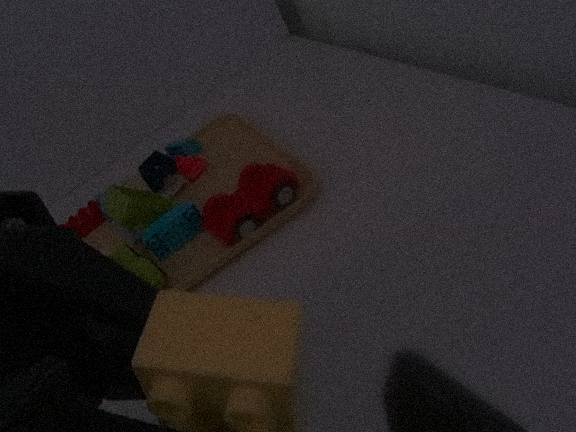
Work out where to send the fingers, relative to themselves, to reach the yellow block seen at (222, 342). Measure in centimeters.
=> Left: 0.2 centimetres; up: 0.6 centimetres; forward: 0.4 centimetres.
